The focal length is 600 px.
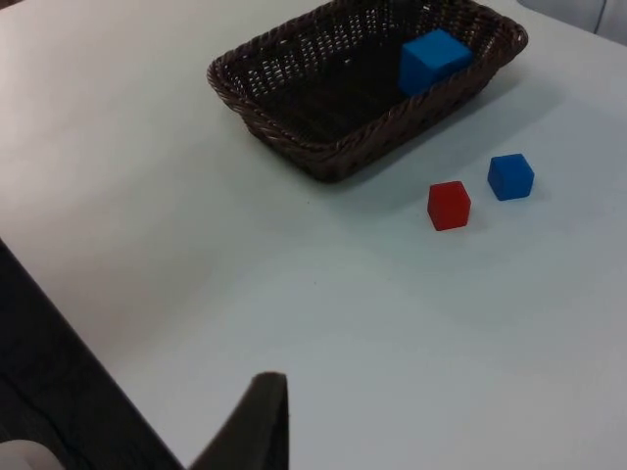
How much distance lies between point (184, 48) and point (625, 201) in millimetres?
530

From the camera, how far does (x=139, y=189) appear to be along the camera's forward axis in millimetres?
582

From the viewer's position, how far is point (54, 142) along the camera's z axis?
63.7 cm

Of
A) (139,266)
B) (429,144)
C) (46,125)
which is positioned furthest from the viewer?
(46,125)

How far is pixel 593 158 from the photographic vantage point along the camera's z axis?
58.2 cm

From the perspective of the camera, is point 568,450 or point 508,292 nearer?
point 568,450

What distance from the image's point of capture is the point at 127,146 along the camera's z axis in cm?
62.8

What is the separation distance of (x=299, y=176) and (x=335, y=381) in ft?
0.74

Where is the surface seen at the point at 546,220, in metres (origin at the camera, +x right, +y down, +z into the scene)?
(0.206, -0.028, 0.531)

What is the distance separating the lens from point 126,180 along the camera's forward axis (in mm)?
592

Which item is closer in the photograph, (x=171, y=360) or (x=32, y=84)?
(x=171, y=360)

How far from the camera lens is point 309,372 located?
44.1cm

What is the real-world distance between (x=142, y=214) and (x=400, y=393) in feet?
0.95

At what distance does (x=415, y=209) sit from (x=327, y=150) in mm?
102

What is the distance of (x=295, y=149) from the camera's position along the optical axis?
52.8 cm

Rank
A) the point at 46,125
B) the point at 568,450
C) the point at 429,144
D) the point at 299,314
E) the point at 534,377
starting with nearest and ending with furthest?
the point at 568,450, the point at 534,377, the point at 299,314, the point at 429,144, the point at 46,125

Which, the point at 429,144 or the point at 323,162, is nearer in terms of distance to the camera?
the point at 323,162

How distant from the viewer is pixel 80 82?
0.71 meters

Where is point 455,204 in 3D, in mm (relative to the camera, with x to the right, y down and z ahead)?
(123, -41, 514)

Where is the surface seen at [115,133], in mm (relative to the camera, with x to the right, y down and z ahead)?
(-211, -127, 642)

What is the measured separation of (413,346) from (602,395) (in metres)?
0.13

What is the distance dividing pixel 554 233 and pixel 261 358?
27.5 cm

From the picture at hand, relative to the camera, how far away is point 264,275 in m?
0.50
